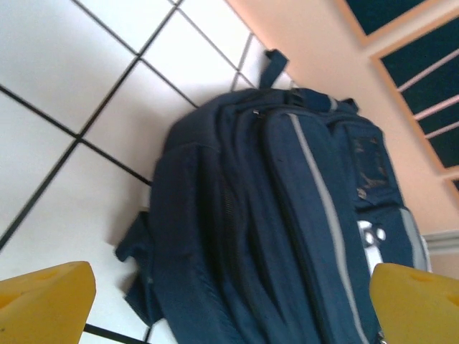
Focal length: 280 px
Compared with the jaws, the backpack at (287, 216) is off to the right.
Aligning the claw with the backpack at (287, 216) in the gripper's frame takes 0.04 m to the right and 0.06 m down.
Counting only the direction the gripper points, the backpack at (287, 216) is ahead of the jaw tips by 0.12 m.
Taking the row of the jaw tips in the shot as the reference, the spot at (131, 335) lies below it.
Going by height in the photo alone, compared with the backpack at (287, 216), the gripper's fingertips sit lower.
